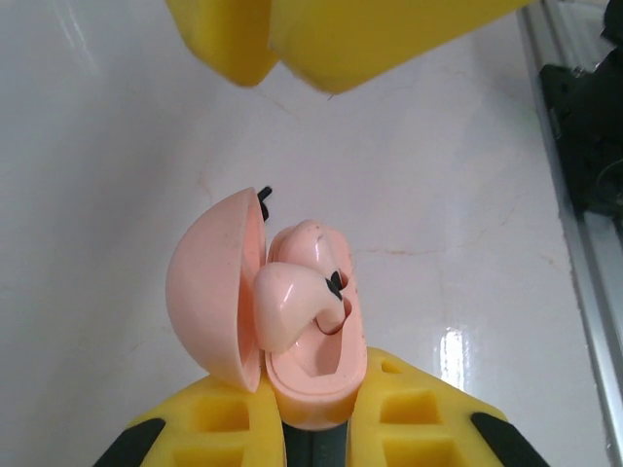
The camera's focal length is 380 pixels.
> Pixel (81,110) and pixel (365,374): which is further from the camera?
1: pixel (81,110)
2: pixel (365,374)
1
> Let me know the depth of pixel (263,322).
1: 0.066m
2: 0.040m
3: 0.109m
1
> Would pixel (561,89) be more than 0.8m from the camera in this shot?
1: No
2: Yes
1
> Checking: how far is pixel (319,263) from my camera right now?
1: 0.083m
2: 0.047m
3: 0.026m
1
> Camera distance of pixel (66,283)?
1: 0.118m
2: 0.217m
2
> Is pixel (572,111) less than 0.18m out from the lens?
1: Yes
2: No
2
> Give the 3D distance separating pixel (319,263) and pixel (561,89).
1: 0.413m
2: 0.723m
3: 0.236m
1
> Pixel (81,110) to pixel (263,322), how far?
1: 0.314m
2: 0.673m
1
